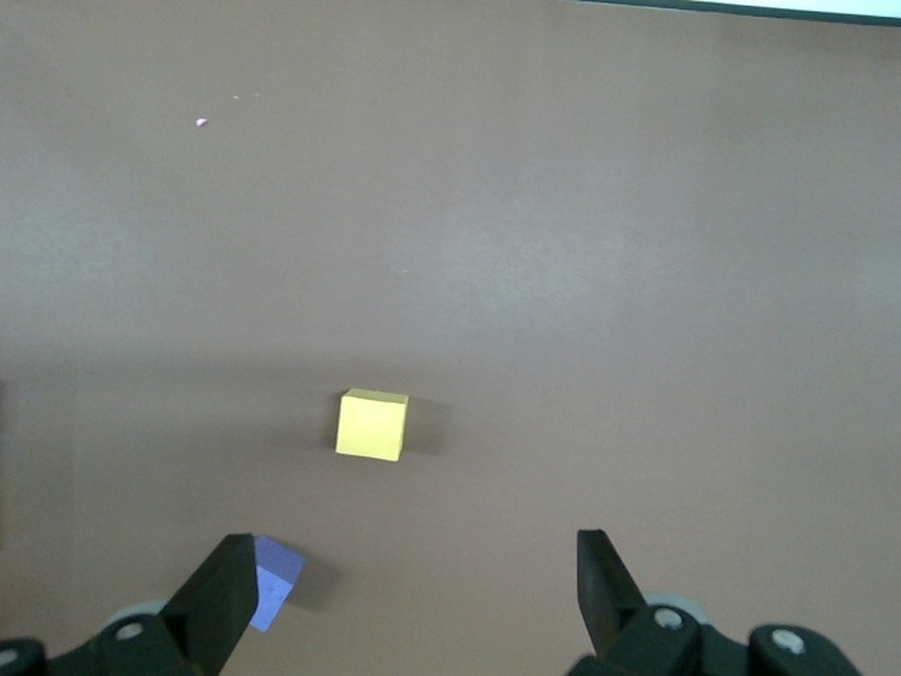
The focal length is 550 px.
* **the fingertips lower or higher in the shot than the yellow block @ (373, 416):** lower
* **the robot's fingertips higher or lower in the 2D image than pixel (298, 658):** higher
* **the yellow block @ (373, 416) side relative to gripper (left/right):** left
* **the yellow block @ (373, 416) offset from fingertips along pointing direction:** 15 inches
